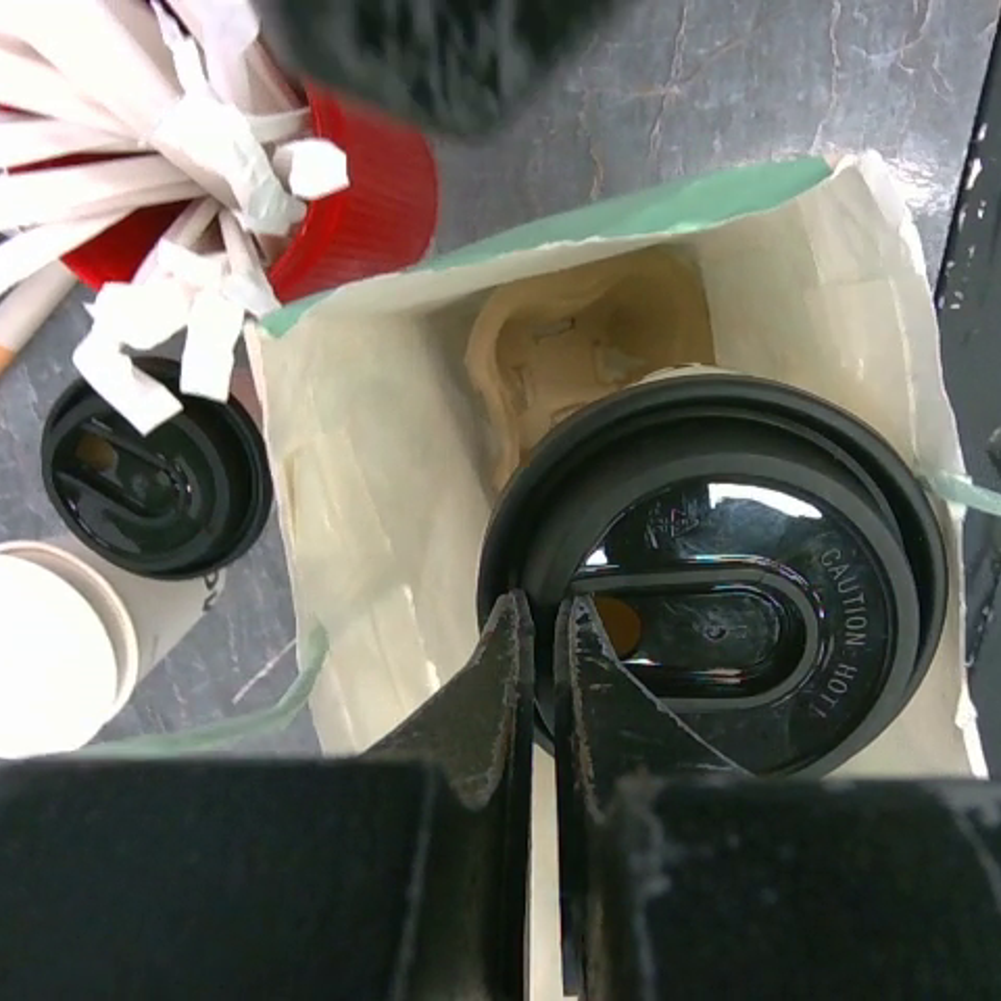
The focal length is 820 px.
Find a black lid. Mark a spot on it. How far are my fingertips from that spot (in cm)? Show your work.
Where the fingertips would meet: at (549, 605), depth: about 14.9 cm
Black lid: at (174, 501), depth: about 31.0 cm
Forward = object depth - fingertip depth = 31.0 - 14.9 = 16.1 cm
Right of the fingertips: about -14.5 cm
Down from the fingertips: about -1.9 cm
Distance = sqrt(forward^2 + right^2 + down^2) = sqrt(16.1^2 + (-14.5)^2 + (-1.9)^2) = 21.8 cm
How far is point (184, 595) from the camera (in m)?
0.393
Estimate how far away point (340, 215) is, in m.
0.270
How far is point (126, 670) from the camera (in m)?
0.338
